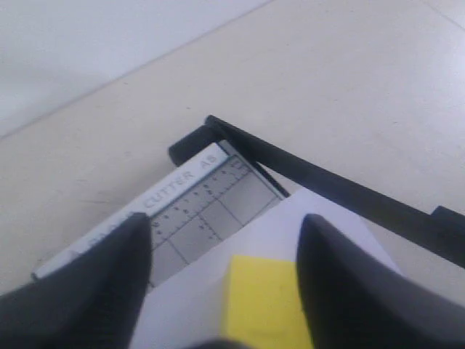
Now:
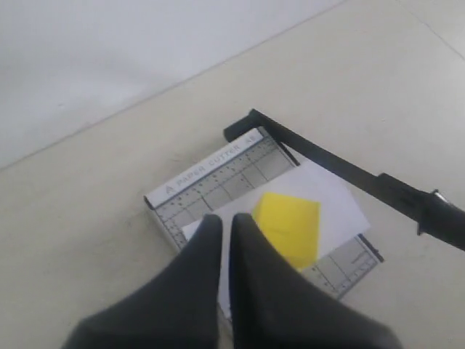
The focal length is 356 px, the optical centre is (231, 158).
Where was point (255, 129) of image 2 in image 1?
[215, 145]
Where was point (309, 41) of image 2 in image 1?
[283, 24]
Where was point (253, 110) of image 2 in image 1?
[210, 117]
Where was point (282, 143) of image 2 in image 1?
[259, 164]
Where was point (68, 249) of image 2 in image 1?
out of view
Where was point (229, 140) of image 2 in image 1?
[177, 165]
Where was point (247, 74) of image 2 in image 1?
[203, 71]
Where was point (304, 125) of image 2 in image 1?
[287, 135]
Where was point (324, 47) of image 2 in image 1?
[304, 31]
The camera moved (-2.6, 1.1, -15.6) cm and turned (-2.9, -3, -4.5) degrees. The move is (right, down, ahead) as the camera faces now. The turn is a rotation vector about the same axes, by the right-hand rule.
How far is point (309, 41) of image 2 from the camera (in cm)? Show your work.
In image 1: (283, 24)
Lens distortion: small
Without the rotation = (283, 24) rotated by (2.9, 3, 4.5) degrees = (315, 7)
Shift in y = 7 − 41 = -34 px
Pixels from centre = 7 − 158 = -151 px
Depth = (focal length × move down − pixels from centre × move ahead) ÷ shift = (356 × 1.1 − (-151) × (-15.6)) ÷ (-34) = (391.6 − 2355.6) ÷ (-34) = -1964 ÷ (-34) = 57.8 cm
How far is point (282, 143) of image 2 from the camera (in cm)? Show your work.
In image 1: (259, 164)
Lens distortion: small
Without the rotation = (259, 164) rotated by (2.9, 3, 4.5) degrees = (278, 149)
Shift in y = 149 − 143 = 6 px, too small to triangulate
Depth ≈ 45.7 cm
